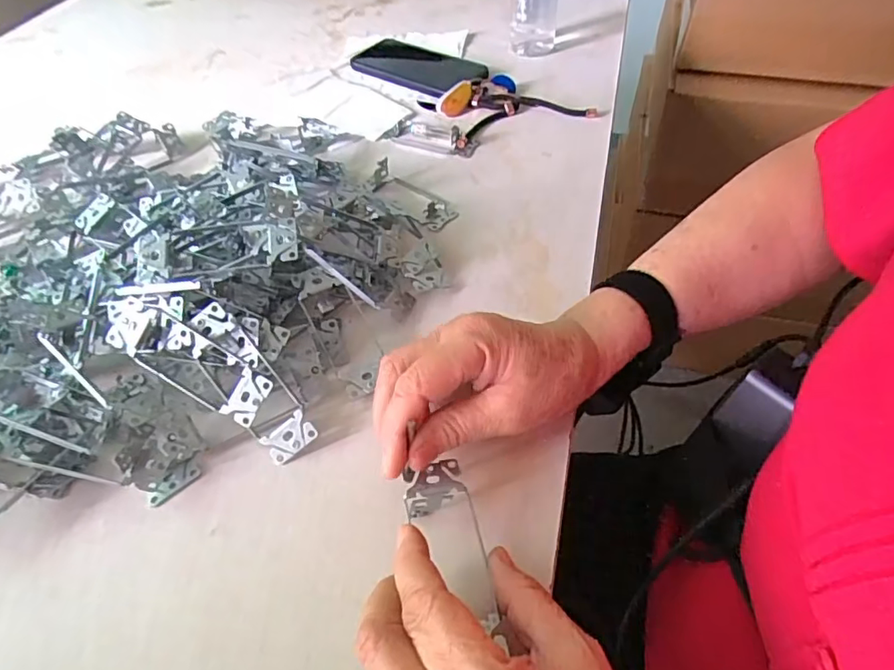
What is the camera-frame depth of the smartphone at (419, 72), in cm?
65.4
